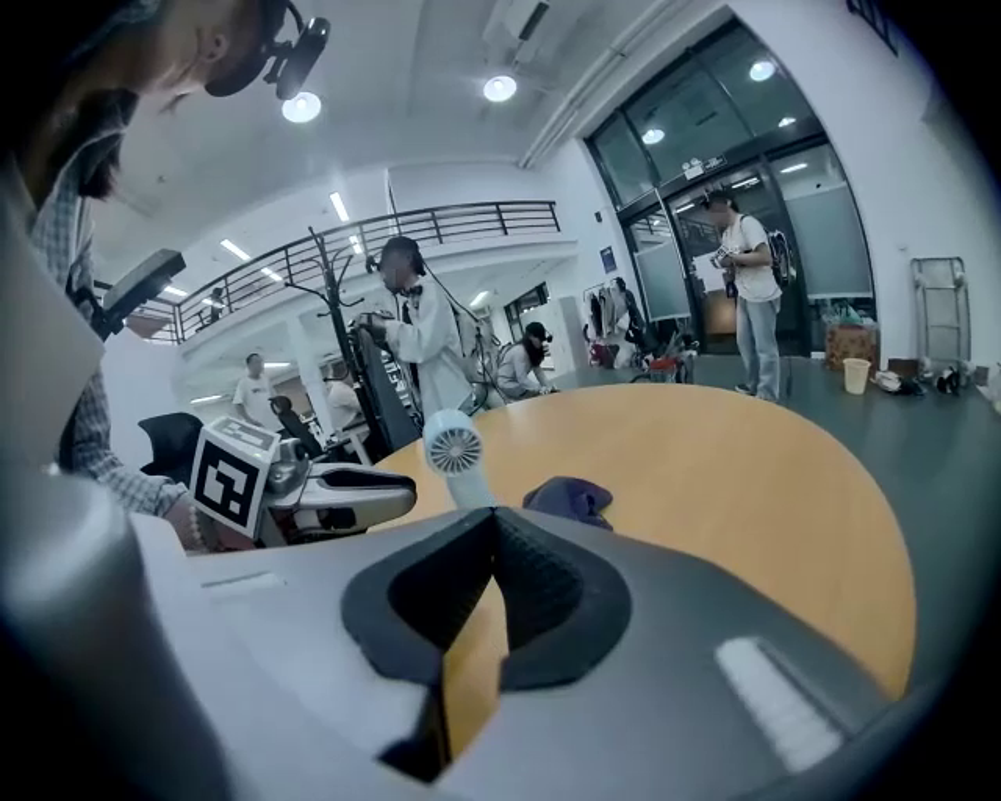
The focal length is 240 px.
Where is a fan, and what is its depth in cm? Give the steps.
Position in the image: (455, 452)
Edges: (429, 466), (481, 454)
Apparent span = sqrt((481 - 429)^2 + (466 - 454)^2) = 53 px
Physical span ≈ 5.3 cm
Depth = focal length * physical span / apparent span = 240 * 5.3 / 53 = 24.0 cm
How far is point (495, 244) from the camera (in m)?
3.44
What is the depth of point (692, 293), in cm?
258.0
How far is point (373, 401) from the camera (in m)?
0.96
